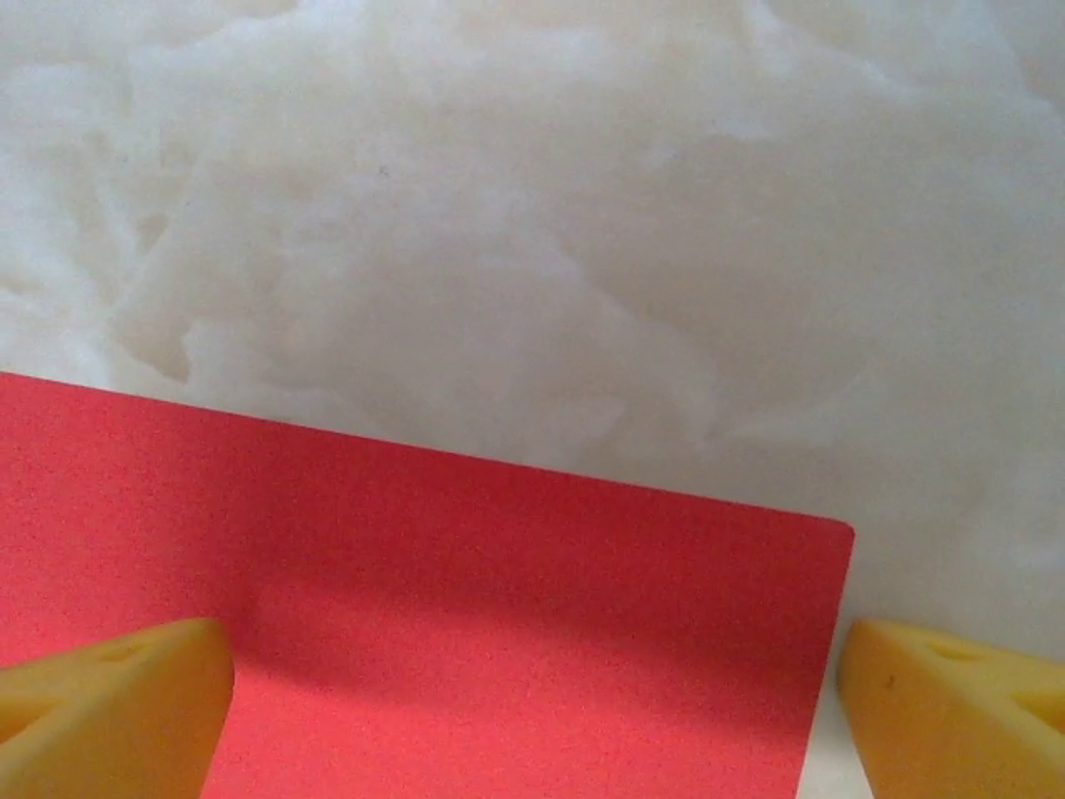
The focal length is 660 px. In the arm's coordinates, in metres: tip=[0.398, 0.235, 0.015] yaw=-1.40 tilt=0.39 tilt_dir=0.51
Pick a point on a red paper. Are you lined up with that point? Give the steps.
Red paper: pixel (456, 625)
Where the gripper would land: (541, 639)
Gap right in the picture ≈ -0.013 m
Gap up in the picture ≈ 0.001 m
Picture right, in the arm's axes = (cos(yaw), sin(yaw)) = (cos(-1.40), sin(-1.40)) = (0.170, -0.985)
Picture up, in the arm's axes = (-sin(yaw), cos(yaw)) = (0.985, 0.170)
Move = gap right × picture right + gap up × picture up = -0.013 × (0.170, -0.985) + 0.001 × (0.985, 0.170) = (-0.001, 0.013) m
Target = tip + move = (0.398, 0.235) + (-0.001, 0.013) = (0.397, 0.248) m
Length of the move = √((-0.001)² + 0.013²) = 0.013 m
Lined up (within 0.02 m)? 0.013 < 0.02, so yes
